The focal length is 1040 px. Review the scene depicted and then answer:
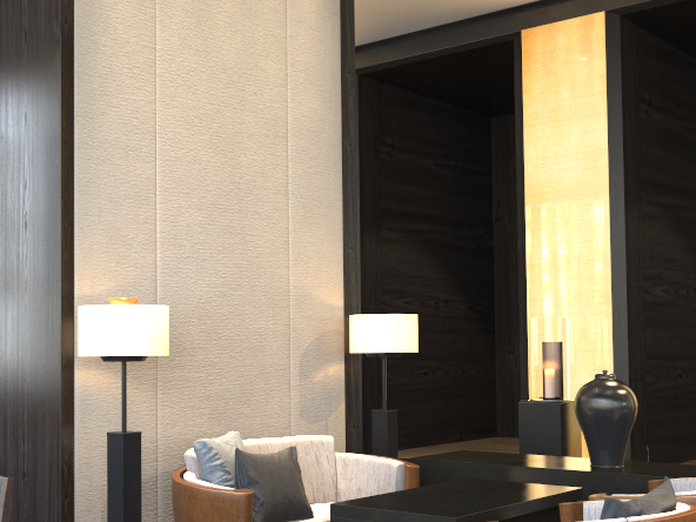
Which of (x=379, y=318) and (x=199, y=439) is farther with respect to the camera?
(x=379, y=318)

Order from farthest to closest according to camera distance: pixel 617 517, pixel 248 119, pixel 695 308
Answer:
pixel 695 308 → pixel 248 119 → pixel 617 517

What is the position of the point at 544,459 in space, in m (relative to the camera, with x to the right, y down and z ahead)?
(1.07, 1.09, 5.75)

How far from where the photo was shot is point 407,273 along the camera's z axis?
1201 centimetres

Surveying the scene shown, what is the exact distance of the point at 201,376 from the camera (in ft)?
16.5

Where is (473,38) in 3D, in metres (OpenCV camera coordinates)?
(1.23, -2.21, 10.56)

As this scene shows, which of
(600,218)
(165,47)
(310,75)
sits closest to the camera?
(165,47)

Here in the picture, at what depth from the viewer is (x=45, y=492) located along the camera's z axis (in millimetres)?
4359

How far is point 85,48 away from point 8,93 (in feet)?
1.40

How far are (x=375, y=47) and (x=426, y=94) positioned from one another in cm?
135

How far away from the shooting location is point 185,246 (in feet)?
16.4

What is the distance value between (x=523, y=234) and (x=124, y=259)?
604 centimetres

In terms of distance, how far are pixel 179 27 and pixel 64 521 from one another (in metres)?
2.40

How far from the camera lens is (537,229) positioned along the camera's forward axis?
9.99 meters

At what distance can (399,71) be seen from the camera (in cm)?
1137

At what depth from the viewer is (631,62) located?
986 centimetres

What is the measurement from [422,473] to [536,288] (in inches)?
178

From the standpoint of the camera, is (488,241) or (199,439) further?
(488,241)

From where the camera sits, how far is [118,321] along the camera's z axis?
410 cm

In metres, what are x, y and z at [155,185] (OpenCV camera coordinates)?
(-0.91, -0.36, 4.88)

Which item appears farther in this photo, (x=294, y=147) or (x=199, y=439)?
(x=294, y=147)

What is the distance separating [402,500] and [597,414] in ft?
4.98

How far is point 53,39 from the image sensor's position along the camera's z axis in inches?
177
